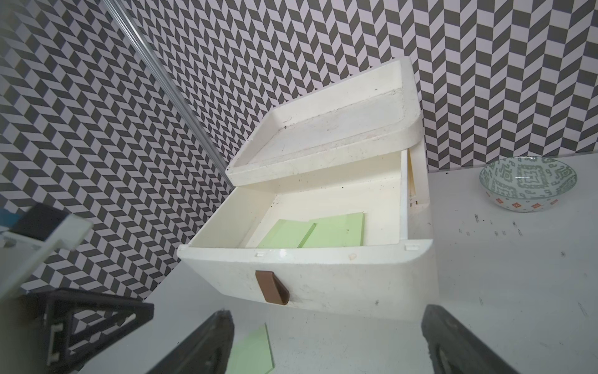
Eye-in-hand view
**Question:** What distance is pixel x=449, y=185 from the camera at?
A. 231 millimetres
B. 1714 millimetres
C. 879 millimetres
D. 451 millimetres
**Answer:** D

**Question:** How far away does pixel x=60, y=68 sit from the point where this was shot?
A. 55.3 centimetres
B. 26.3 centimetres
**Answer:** A

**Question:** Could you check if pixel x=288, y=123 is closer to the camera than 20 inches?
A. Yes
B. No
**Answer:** A

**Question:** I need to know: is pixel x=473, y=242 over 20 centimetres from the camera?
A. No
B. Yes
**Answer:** B

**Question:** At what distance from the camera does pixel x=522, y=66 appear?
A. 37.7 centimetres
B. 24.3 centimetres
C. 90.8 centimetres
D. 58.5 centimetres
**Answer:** A

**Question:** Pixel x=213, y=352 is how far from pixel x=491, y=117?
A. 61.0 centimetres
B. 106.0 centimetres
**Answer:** A

